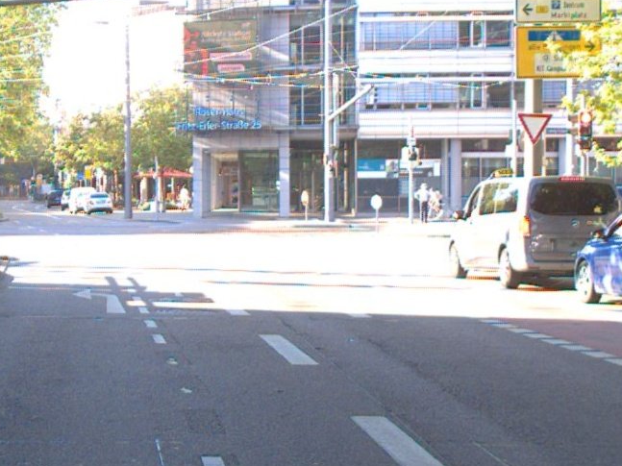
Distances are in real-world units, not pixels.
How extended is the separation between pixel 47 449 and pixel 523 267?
59.2 ft

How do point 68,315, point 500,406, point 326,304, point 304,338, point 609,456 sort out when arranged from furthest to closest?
point 326,304, point 68,315, point 304,338, point 500,406, point 609,456

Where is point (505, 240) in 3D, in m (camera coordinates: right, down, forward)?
(3.37, 0.12, 27.55)

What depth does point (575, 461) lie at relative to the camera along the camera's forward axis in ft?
30.7

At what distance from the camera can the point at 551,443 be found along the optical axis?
993cm

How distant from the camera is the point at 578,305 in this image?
22.4m

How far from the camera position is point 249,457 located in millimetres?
9191

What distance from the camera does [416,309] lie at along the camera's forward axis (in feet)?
68.7

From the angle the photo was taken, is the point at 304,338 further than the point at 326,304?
No

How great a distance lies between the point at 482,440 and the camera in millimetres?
9962

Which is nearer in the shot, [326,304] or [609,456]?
[609,456]

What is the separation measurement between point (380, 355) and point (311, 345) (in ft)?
3.46

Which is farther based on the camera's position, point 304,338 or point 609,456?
point 304,338

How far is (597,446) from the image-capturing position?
392 inches

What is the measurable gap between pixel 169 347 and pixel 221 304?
19.6 ft

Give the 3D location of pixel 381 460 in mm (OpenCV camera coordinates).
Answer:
(404, 1266, 9181)

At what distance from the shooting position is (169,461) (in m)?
8.93

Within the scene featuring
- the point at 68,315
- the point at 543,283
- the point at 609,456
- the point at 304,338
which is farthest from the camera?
the point at 543,283

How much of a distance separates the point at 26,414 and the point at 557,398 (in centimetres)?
411

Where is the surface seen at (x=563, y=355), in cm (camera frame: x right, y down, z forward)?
(243, 113, 1533)

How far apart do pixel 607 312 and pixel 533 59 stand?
17.4 m

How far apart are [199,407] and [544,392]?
2978 mm

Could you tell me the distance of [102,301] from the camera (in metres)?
21.5
